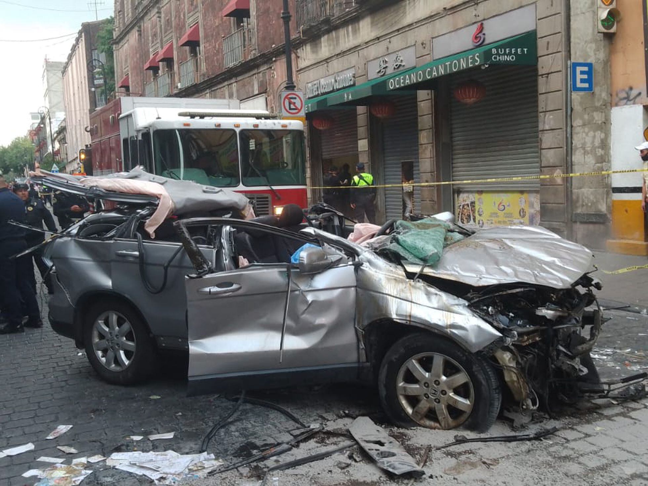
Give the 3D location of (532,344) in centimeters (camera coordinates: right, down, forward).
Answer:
(140, 68, 439)

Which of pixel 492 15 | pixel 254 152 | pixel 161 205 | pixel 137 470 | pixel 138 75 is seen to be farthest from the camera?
pixel 138 75

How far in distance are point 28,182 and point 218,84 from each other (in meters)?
23.4

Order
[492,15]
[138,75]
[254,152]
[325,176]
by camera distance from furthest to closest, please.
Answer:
[138,75], [325,176], [492,15], [254,152]

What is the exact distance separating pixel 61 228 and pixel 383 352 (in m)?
11.8

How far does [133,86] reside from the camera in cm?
4638

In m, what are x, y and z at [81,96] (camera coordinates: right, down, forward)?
(-24.97, -15.08, 67.44)

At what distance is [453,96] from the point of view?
53.4 feet

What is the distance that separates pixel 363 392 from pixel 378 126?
589 inches

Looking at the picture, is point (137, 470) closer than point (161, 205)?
Yes

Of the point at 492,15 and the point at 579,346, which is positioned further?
the point at 492,15

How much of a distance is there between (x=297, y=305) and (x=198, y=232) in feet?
4.49

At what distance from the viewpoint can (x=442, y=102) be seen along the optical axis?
16.4 metres

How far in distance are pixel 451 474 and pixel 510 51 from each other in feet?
34.9

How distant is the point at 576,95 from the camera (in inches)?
474

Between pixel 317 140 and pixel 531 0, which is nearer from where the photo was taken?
pixel 531 0

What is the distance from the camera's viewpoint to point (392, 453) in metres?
4.03

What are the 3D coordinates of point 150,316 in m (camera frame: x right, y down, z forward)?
(-1.48, 0.62, 5.59)

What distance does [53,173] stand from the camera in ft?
21.3

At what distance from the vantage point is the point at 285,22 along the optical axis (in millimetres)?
16828

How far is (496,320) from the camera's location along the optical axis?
424 cm

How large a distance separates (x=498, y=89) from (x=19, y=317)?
36.3 feet

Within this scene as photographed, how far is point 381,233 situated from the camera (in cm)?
559
